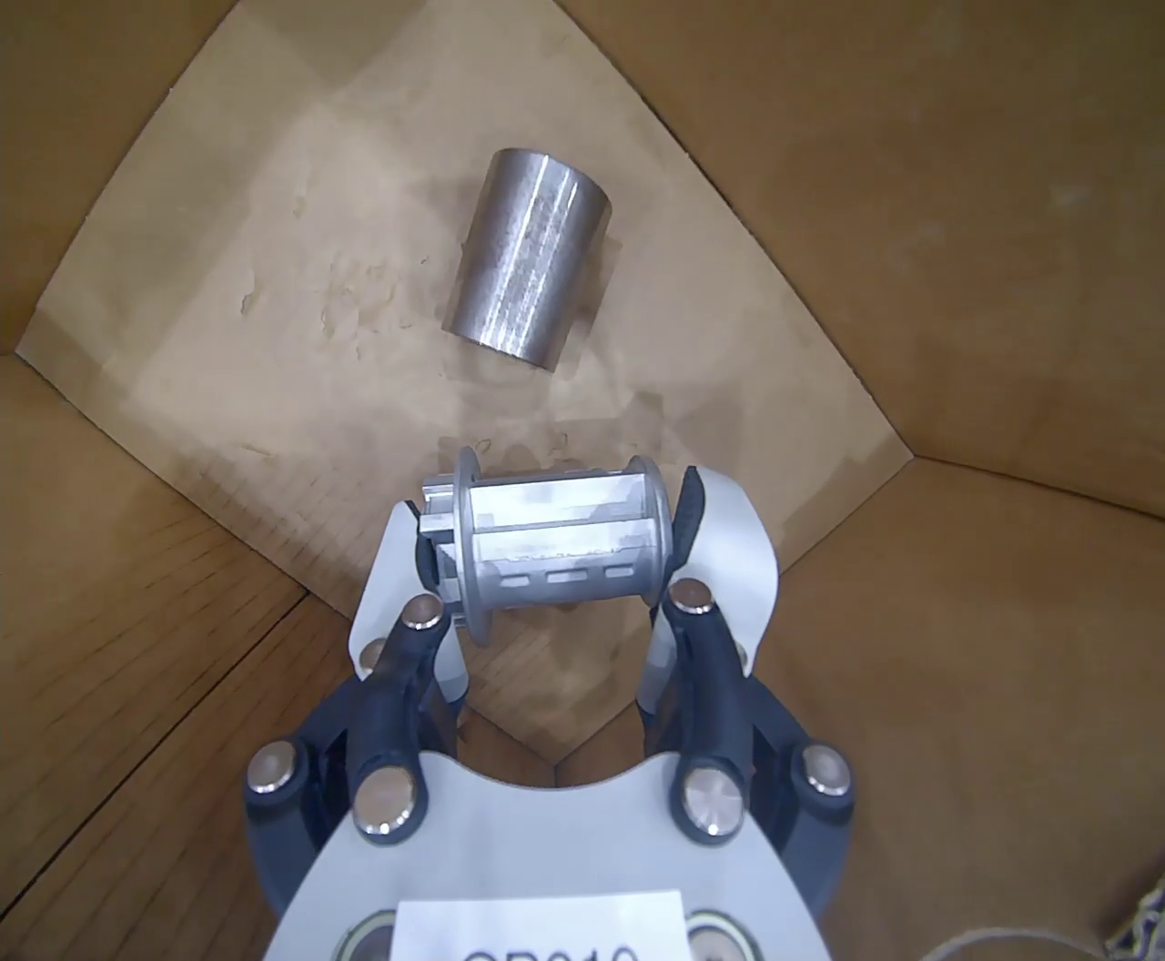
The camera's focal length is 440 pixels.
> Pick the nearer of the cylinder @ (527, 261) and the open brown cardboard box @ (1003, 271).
the open brown cardboard box
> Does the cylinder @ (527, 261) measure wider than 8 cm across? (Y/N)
N
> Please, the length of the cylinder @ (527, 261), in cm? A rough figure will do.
about 5 cm
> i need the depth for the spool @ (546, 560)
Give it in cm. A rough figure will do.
about 11 cm
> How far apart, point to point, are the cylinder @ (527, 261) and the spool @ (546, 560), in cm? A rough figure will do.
about 8 cm
